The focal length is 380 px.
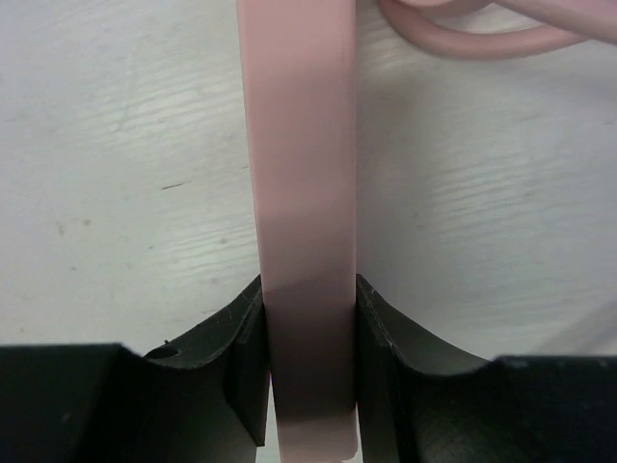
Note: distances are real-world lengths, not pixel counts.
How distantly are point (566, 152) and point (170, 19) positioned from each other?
0.141 metres

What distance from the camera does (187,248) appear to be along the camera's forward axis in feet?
0.532

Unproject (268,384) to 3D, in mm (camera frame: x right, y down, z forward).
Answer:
(-16, 49, 125)

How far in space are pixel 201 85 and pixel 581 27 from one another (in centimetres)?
12.2

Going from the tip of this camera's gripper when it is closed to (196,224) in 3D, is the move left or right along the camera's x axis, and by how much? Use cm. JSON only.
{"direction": "left", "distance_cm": 4.8}

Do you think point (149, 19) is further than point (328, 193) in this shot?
Yes

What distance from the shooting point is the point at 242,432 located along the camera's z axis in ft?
0.273

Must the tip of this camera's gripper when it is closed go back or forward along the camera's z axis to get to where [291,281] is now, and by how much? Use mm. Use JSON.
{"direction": "back", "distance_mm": 39}

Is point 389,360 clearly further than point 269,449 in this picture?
No

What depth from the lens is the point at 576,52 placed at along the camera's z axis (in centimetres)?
11.2

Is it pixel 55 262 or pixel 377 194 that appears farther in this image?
pixel 55 262

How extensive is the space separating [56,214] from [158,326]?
0.068m

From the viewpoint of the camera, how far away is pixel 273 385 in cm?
11.9

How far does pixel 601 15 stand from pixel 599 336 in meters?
0.110

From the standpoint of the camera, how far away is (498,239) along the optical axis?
13.6 centimetres

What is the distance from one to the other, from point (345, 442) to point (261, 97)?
0.109 meters

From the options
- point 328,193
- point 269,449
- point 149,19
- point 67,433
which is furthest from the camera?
point 269,449

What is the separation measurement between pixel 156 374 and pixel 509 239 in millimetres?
128

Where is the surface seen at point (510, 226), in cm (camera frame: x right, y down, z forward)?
(6.9, -0.4, 13.4)

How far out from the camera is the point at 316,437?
12.3 cm

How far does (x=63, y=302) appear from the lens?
187 millimetres

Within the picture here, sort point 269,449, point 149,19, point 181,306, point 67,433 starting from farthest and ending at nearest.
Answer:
point 269,449 → point 181,306 → point 149,19 → point 67,433

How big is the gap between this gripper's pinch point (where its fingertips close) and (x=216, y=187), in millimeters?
53

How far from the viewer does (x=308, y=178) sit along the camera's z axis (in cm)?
10.4

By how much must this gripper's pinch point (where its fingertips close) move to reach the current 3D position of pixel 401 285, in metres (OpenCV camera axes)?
(0.035, 0.001, 0.001)

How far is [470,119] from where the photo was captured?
0.124 m

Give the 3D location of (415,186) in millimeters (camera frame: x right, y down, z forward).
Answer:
(35, -18, 135)
